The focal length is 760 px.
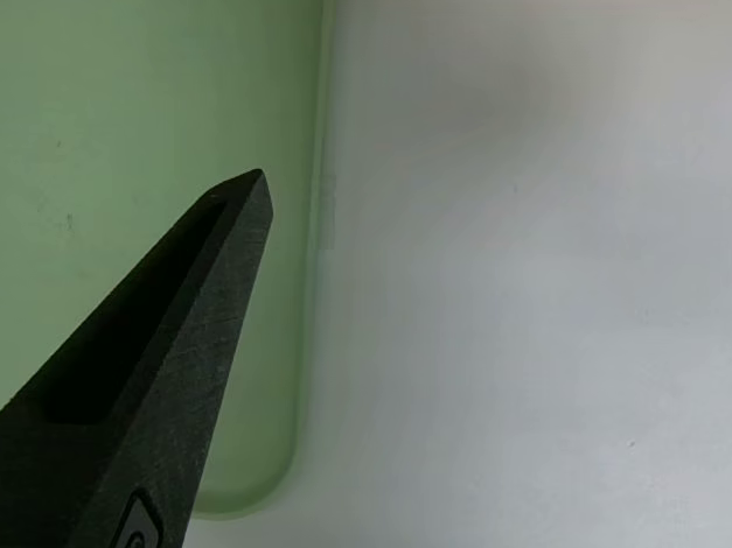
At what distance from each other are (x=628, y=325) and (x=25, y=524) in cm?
26.1

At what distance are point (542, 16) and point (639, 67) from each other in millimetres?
45

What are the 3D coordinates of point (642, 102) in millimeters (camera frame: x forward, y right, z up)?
(289, 111, 69)

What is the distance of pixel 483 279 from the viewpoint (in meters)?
0.305

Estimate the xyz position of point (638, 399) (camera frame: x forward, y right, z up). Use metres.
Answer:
(0.294, 0.109, -0.051)

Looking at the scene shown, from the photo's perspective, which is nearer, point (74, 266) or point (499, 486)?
point (499, 486)

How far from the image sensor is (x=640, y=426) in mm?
294

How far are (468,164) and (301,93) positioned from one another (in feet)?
0.247

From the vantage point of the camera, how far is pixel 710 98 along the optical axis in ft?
0.930

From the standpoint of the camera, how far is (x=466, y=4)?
0.994ft

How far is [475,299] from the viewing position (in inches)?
12.06

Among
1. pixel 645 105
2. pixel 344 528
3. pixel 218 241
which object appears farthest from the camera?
pixel 344 528

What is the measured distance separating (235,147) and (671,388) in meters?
0.204

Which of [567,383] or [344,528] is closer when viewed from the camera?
[567,383]

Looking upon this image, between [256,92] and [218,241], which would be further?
[256,92]

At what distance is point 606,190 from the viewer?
0.963ft

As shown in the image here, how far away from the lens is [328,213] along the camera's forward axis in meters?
0.318

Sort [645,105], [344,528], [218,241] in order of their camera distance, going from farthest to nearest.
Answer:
[344,528] > [645,105] > [218,241]

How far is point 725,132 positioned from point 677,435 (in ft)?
0.405

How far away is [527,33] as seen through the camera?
0.298 metres

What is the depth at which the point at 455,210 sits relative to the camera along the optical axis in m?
0.307

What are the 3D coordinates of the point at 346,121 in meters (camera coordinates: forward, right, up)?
(0.315, -0.007, 0.063)
